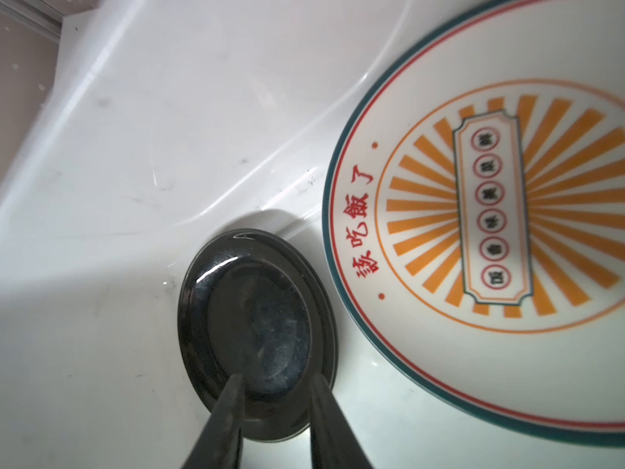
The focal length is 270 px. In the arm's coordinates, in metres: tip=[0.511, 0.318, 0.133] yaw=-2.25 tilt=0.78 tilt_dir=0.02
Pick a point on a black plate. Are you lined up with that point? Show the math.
Black plate: pixel (254, 321)
Where the gripper would land if lowered vertically: (356, 326)
Offset right in the image ≈ -0.079 m
Offset up in the image ≈ -0.003 m
Image right, in the arm's axes = (cos(yaw), sin(yaw)) = (cos(-2.25), sin(-2.25)) = (-0.628, -0.778)
Image up, in the arm's axes = (-sin(yaw), cos(yaw)) = (0.778, -0.628)
Move = offset right × image right + offset up × image up = -0.079 × (-0.628, -0.778) + (-0.003) × (0.778, -0.628) = (0.047, 0.063) m
New position = tip + move = (0.511, 0.318) + (0.047, 0.063) = (0.558, 0.381) m
Distance to move = √(0.047² + 0.063²) = 0.079 m
Lined up (within 0.02 m)? 0.079 ≥ 0.02, so no
